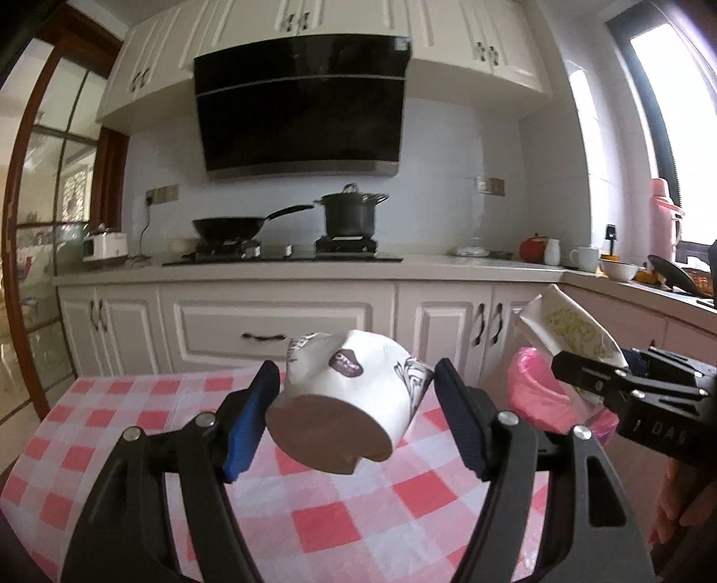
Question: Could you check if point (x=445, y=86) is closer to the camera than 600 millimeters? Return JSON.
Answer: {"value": false}

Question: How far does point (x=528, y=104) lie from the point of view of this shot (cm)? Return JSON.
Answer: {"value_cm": 92.6}

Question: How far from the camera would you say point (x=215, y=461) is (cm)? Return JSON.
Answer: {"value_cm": 5.7}

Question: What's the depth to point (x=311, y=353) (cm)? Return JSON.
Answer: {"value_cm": 9.5}

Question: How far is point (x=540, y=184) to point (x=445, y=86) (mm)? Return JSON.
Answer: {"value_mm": 663}

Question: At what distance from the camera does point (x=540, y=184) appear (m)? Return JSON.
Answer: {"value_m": 1.077}

